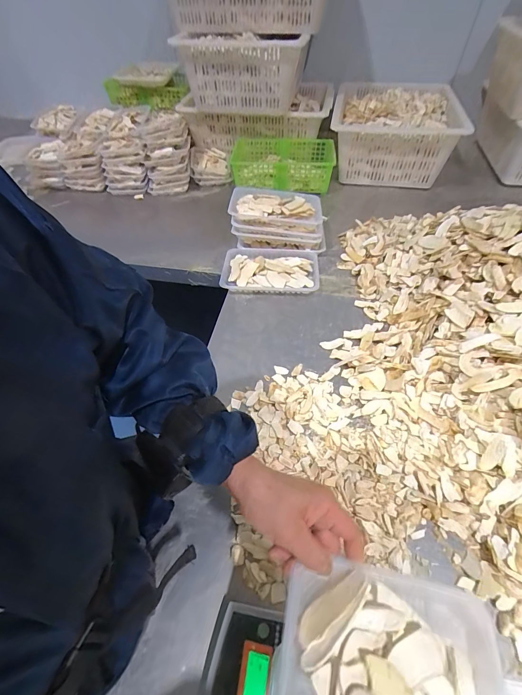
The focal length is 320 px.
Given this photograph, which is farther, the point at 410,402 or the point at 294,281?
the point at 294,281

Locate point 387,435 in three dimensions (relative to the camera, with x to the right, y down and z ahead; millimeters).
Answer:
(212, 147, 543)

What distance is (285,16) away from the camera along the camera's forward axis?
862 mm

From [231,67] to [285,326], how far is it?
0.767 metres

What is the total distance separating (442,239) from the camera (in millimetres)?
686

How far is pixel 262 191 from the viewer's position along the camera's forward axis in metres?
0.855

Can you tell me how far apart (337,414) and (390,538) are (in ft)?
0.638

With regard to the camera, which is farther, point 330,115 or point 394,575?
point 330,115

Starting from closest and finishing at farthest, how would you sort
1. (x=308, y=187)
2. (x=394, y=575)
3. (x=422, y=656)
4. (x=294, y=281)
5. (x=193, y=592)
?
(x=422, y=656) < (x=394, y=575) < (x=193, y=592) < (x=294, y=281) < (x=308, y=187)

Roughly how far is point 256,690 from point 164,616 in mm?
138

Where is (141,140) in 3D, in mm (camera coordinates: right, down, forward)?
(-360, -625, 980)

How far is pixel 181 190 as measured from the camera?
1.043 meters

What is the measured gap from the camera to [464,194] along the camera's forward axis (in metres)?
1.039

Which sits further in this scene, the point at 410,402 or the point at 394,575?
the point at 410,402

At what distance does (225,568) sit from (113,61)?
1.536 m

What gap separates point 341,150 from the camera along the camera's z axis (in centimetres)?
97.5

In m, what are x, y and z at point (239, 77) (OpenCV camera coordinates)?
(-0.061, -0.763, 0.915)

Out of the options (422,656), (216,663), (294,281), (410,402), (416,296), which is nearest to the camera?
(422,656)

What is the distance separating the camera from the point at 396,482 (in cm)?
49.2

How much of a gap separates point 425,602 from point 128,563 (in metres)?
0.267

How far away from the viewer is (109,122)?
106.3cm

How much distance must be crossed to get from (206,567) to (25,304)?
412 millimetres

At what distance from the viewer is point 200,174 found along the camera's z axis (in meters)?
1.066
